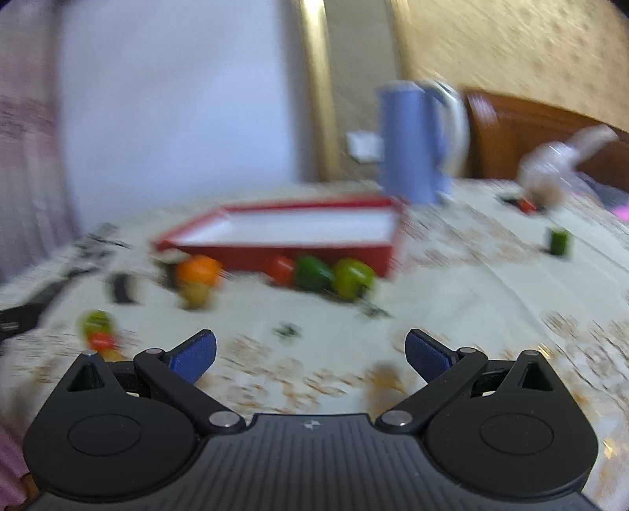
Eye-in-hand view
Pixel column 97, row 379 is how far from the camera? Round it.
It's about 7 cm away.
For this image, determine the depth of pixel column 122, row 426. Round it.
I'd say 5 cm.
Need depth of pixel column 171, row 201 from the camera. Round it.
Maybe 113 cm.
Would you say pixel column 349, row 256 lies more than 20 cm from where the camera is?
yes
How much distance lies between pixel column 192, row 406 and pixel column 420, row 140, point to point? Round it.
Looks like 52 cm.
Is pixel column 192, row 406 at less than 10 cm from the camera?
yes
